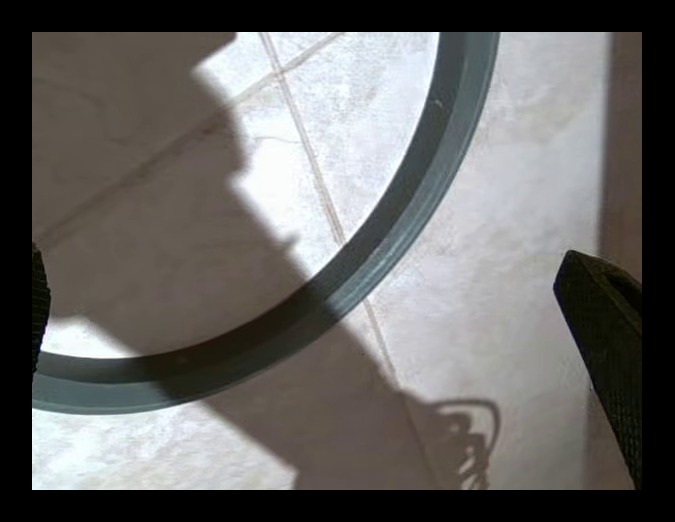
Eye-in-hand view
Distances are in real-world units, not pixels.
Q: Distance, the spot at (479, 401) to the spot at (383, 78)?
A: 31.2 centimetres.
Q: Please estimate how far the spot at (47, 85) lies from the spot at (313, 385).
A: 23.3 centimetres.
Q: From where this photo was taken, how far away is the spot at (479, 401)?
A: 52.7 centimetres.
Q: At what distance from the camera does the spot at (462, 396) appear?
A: 50.6 centimetres.
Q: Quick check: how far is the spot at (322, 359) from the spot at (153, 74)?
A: 20.0 centimetres.
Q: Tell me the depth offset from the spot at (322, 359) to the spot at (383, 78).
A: -8.7 centimetres.
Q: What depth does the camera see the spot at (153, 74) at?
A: 23.0 centimetres.
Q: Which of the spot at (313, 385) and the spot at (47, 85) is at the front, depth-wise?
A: The spot at (47, 85).
